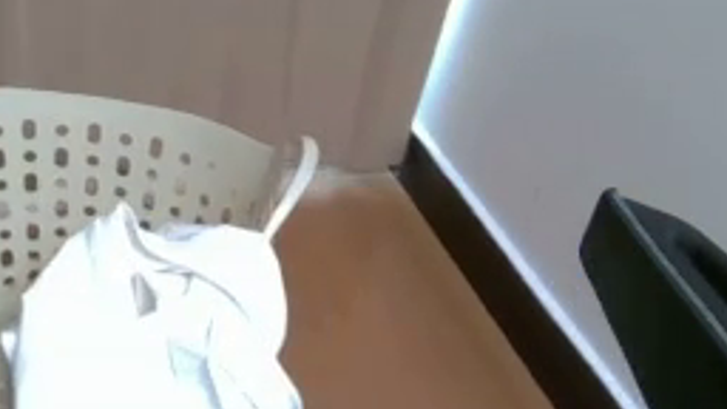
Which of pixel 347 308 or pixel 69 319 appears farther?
pixel 347 308

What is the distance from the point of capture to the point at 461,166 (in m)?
1.379

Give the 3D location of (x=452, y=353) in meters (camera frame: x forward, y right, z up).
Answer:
(1.181, 0.106, -0.185)

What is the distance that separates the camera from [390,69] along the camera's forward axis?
1380mm

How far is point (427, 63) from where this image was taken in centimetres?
139.3

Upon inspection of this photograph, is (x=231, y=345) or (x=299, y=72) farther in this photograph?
(x=299, y=72)

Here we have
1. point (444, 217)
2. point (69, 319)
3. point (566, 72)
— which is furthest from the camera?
point (444, 217)

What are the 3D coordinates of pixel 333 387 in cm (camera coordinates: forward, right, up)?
(109.1, -3.7, -21.4)

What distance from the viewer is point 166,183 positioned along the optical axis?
96.1cm

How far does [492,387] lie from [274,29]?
1.790 ft

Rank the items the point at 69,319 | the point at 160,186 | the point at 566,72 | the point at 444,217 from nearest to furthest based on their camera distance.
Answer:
the point at 69,319 < the point at 160,186 < the point at 566,72 < the point at 444,217

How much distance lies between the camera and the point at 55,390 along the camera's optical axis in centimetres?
59.8

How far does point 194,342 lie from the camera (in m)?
0.657

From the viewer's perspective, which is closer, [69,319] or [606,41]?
[69,319]

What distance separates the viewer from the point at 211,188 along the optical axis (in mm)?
937

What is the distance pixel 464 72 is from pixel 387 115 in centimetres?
13.5

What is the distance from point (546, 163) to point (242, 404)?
653 mm

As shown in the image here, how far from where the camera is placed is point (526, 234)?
1.247 metres

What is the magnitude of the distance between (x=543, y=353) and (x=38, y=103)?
0.673 meters

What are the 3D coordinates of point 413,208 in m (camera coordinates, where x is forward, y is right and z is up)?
(1.427, 0.067, -0.007)

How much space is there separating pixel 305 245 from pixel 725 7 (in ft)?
1.940

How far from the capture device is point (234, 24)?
4.084 ft

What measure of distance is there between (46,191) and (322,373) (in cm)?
38.7
